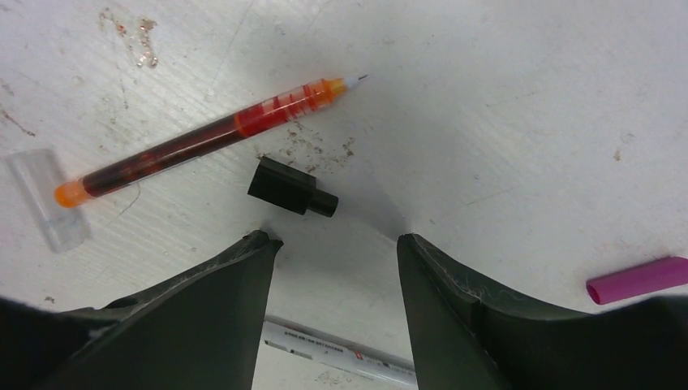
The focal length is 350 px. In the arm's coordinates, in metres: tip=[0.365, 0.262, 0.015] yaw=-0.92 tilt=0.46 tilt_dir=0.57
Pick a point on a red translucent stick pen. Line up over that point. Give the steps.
Red translucent stick pen: pixel (314, 95)
Spot straight below the gripper: (334, 235)
Offset right in the picture ~ -0.007 m
Offset up in the picture ~ 0.059 m
Picture right, in the arm's axes = (cos(yaw), sin(yaw)) = (cos(-0.92), sin(-0.92)) = (0.606, -0.796)
Picture up, in the arm's axes = (-sin(yaw), cos(yaw)) = (0.796, 0.606)
Move = offset right * picture right + offset up * picture up = -0.007 * (0.606, -0.796) + 0.059 * (0.796, 0.606) = (0.043, 0.041) m
Goal = tip + move = (0.365, 0.262) + (0.043, 0.041) = (0.408, 0.303) m
Length of the move = sqrt(0.043**2 + 0.041**2) = 0.059 m
Already lined up (within 0.02 m)? 0.059 >= 0.02, so no
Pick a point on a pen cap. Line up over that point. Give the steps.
Pen cap: pixel (32, 166)
Spot straight below the gripper: (334, 235)
Offset right in the picture ~ -0.111 m
Offset up in the picture ~ 0.034 m
Picture right, in the arm's axes = (cos(yaw), sin(yaw)) = (cos(-0.92), sin(-0.92)) = (0.606, -0.796)
Picture up, in the arm's axes = (-sin(yaw), cos(yaw)) = (0.796, 0.606)
Move = offset right * picture right + offset up * picture up = -0.111 * (0.606, -0.796) + 0.034 * (0.796, 0.606) = (-0.040, 0.109) m
Goal = tip + move = (0.365, 0.262) + (-0.040, 0.109) = (0.325, 0.371) m
Length of the move = sqrt((-0.040)**2 + 0.109**2) = 0.116 m
Already lined up (within 0.02 m)? 0.116 >= 0.02, so no
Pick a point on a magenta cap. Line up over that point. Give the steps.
Magenta cap: pixel (658, 275)
Spot straight below the gripper: (334, 235)
Offset right in the picture ~ 0.147 m
Offset up in the picture ~ -0.021 m
Picture right, in the arm's axes = (cos(yaw), sin(yaw)) = (cos(-0.92), sin(-0.92)) = (0.606, -0.796)
Picture up, in the arm's axes = (-sin(yaw), cos(yaw)) = (0.796, 0.606)
Move = offset right * picture right + offset up * picture up = 0.147 * (0.606, -0.796) + (-0.021) * (0.796, 0.606) = (0.072, -0.130) m
Goal = tip + move = (0.365, 0.262) + (0.072, -0.130) = (0.437, 0.132) m
Length of the move = sqrt(0.072**2 + (-0.130)**2) = 0.149 m
Already lined up (within 0.02 m)? 0.149 >= 0.02, so no
